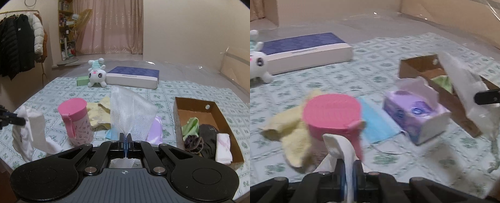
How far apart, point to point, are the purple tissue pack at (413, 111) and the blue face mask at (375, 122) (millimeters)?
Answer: 105
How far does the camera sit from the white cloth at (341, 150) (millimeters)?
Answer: 128
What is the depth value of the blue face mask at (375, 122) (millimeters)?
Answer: 488
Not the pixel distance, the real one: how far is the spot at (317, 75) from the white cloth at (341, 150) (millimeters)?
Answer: 588
